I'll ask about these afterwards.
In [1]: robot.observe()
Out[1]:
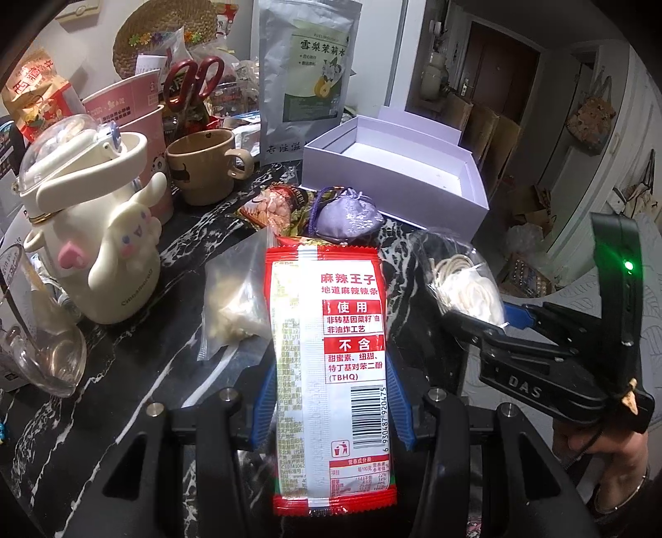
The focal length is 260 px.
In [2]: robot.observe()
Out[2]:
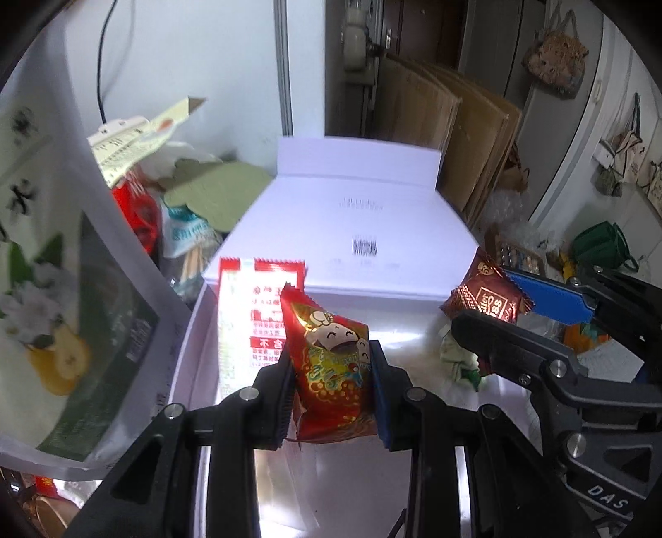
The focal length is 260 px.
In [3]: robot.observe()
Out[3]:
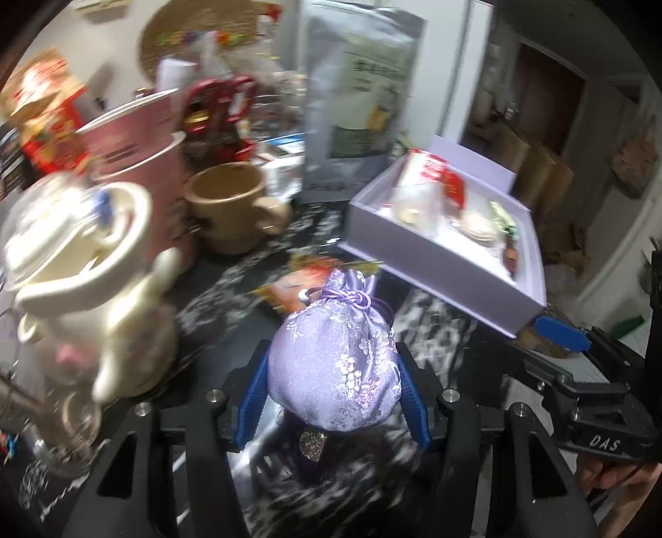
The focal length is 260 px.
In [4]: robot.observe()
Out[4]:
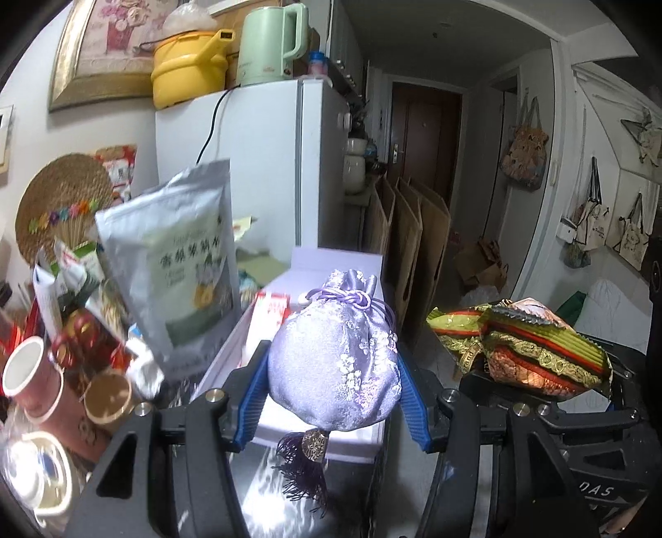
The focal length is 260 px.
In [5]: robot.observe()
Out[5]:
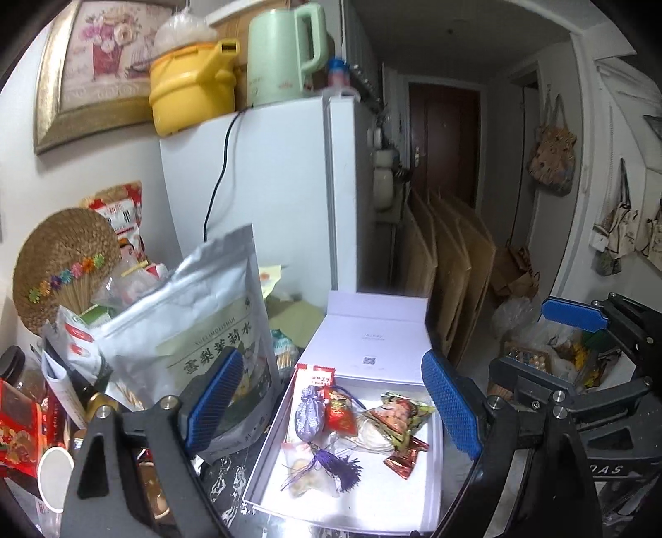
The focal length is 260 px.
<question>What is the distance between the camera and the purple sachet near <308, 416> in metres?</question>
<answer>0.288</answer>
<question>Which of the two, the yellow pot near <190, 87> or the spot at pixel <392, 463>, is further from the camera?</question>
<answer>yellow pot near <190, 87></answer>
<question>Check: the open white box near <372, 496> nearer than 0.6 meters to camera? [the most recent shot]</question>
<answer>Yes</answer>
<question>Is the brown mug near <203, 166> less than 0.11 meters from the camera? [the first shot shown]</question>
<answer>No</answer>
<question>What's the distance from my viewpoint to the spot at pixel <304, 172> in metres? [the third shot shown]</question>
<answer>0.288</answer>
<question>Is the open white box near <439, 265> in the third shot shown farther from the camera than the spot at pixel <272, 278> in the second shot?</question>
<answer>Yes</answer>
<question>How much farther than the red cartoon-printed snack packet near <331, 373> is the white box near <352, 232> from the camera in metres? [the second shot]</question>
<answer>0.120</answer>
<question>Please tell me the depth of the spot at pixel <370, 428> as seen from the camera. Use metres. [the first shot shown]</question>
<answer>0.095</answer>
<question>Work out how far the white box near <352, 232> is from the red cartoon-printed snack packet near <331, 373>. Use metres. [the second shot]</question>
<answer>0.141</answer>
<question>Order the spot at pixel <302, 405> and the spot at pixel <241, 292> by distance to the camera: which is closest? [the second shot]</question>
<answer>spot at pixel <302, 405></answer>
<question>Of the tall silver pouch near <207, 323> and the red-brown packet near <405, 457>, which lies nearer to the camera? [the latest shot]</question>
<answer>tall silver pouch</answer>
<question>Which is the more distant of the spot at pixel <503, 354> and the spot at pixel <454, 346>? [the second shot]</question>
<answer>spot at pixel <454, 346></answer>
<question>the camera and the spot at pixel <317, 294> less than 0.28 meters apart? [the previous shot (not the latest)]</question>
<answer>Yes</answer>
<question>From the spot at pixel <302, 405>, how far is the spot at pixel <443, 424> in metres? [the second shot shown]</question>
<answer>0.050</answer>
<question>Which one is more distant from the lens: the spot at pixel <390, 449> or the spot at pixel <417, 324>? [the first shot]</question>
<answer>spot at pixel <417, 324></answer>
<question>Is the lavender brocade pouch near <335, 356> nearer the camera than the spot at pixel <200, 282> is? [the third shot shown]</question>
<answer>Yes</answer>
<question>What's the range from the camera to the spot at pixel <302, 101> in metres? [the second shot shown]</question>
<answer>0.253</answer>
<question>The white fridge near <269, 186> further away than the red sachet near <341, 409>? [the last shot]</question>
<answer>Yes</answer>
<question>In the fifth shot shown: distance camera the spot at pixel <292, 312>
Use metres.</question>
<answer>0.534</answer>
